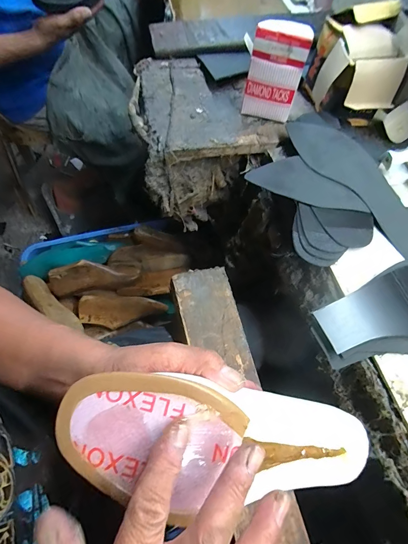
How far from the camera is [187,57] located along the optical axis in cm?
53.9

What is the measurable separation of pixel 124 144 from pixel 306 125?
1.890 feet

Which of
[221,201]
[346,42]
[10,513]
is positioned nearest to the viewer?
[10,513]

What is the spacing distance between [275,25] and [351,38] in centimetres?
11.6

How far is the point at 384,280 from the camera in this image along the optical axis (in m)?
0.333

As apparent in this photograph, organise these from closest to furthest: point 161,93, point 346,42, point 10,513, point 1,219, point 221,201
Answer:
point 10,513 < point 346,42 < point 161,93 < point 221,201 < point 1,219

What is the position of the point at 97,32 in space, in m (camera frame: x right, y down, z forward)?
(-0.305, -0.686, 0.852)

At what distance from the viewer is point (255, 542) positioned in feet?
0.561

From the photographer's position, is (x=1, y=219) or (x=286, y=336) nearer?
(x=286, y=336)

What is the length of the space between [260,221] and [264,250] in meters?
0.049

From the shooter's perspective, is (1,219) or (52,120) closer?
(52,120)

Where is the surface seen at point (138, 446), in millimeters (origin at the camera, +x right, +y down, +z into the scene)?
(-45, 119, 202)

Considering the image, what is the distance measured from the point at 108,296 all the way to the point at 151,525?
2.035ft

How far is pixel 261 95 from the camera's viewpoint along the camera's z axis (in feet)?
1.445

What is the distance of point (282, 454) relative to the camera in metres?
0.237

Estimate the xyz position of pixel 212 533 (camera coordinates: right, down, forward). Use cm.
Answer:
(0.4, 14.0, 15.9)

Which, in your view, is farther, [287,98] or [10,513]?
[287,98]

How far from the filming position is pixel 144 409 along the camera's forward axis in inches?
8.12

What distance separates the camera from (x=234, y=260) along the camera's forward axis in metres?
0.551

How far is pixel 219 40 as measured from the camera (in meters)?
0.545

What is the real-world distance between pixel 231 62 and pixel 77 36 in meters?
0.534

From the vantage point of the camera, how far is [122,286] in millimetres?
759

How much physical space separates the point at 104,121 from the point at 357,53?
2.063 feet
